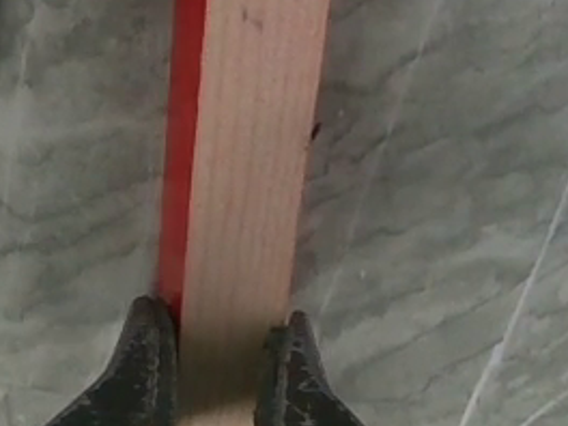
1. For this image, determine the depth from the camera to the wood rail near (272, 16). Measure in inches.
Approximately 5 inches.
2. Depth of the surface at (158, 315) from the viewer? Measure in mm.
Approximately 135 millimetres.
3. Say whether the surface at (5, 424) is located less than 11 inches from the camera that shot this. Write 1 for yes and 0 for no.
1
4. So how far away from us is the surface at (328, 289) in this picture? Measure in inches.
About 6 inches.
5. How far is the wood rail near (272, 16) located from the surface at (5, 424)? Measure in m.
About 0.09 metres.
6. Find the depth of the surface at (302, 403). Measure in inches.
The surface at (302, 403) sits about 4 inches away.
